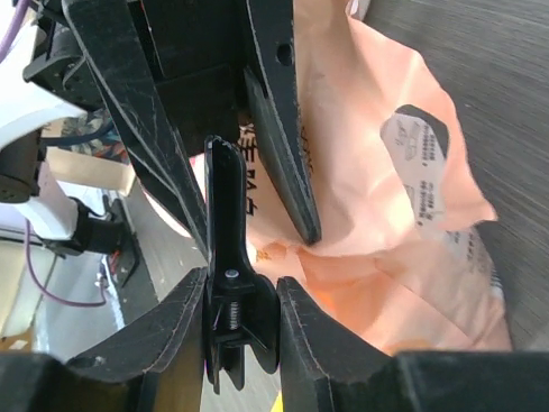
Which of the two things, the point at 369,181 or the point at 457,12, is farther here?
the point at 457,12

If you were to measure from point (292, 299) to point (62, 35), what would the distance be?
0.873ft

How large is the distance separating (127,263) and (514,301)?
622mm

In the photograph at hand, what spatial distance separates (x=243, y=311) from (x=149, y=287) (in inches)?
22.95

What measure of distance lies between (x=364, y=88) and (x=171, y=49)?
0.308 feet

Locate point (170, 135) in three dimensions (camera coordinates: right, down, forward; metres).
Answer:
(-0.043, -0.029, 0.178)

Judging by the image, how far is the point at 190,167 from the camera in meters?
0.183

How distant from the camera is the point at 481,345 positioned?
264 mm

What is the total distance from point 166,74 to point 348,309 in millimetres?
152

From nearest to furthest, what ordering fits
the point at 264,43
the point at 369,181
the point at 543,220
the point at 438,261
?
the point at 264,43 → the point at 369,181 → the point at 438,261 → the point at 543,220

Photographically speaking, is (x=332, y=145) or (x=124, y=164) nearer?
(x=332, y=145)

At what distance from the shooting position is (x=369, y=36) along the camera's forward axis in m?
0.224

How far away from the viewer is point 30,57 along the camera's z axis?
310 mm

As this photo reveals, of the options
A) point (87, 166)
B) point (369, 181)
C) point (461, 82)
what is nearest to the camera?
point (369, 181)

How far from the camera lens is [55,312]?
1037 mm

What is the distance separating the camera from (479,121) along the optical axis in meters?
0.336

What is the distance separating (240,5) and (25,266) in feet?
3.790

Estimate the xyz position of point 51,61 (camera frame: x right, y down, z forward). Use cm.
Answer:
(-14.8, -9.6, 28.7)

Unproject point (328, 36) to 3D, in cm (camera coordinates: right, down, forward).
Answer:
(2.6, -8.3, 22.2)

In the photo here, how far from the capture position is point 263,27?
0.583 ft

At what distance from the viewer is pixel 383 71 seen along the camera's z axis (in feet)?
0.720

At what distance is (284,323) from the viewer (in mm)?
107

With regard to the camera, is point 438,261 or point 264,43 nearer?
point 264,43
